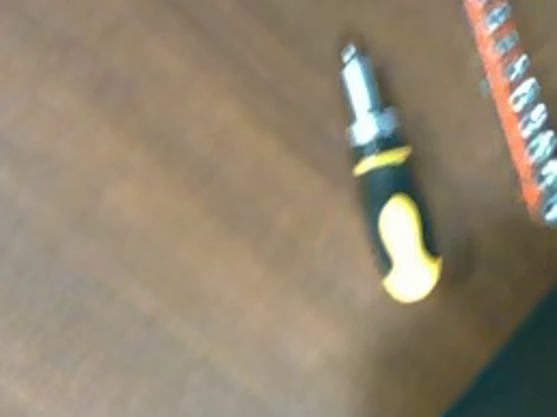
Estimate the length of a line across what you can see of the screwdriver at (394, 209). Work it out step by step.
Actual span ≈ 12.1 cm
Edges: (350, 43), (419, 300)
Span in the image = √((419 - 350)² + (300 - 43)²) = 266 px
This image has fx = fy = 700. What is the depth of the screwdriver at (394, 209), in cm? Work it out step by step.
Depth = focal length × actual span / span in the image = 700 × 12.1 / 266 = 31.8 cm
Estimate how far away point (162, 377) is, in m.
0.33
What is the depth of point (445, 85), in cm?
33.9
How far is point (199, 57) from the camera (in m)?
0.32
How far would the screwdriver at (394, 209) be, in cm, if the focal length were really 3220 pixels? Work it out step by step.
Depth = focal length × actual span / span in the image = 3220 × 12.1 / 266 = 146.5 cm
